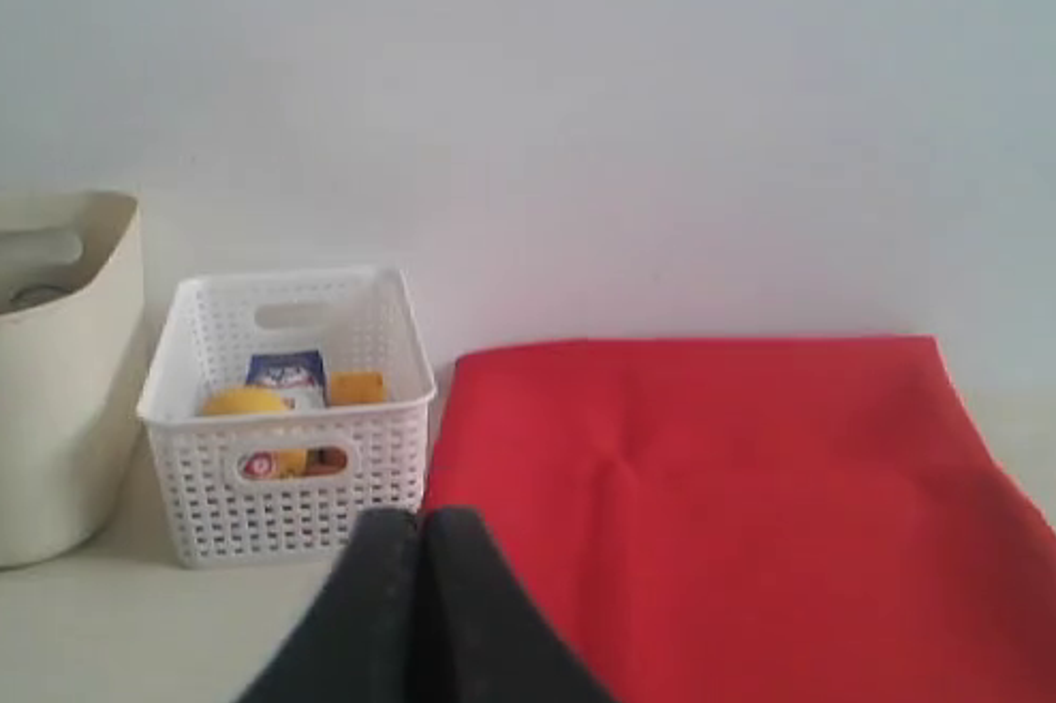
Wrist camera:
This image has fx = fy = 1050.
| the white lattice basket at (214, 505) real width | 13.3 cm |
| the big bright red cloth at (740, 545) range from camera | 52.7 cm |
